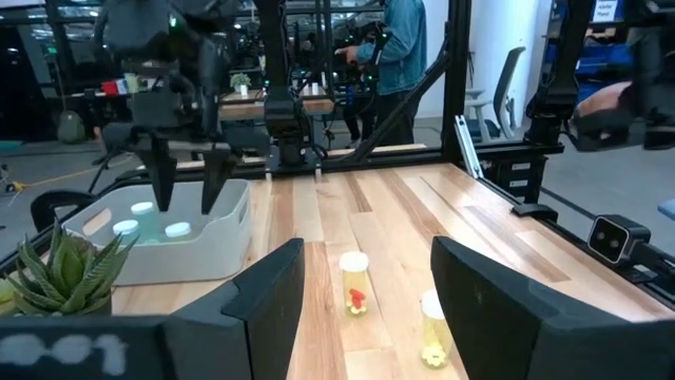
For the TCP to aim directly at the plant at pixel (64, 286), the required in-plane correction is 23.7 centimetres to the left and 11.2 centimetres down.
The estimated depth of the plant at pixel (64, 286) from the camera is 27.7 centimetres.
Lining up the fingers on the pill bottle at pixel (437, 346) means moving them 7.3 centimetres to the right and 16.7 centimetres down.
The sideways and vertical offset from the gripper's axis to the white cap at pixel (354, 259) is 0.3 centimetres to the right and 11.4 centimetres down.
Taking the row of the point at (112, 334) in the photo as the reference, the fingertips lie above it.
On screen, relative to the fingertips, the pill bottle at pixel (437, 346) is lower.
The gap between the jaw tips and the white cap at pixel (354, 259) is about 21.9 centimetres.
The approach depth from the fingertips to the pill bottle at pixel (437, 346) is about 13.2 centimetres.
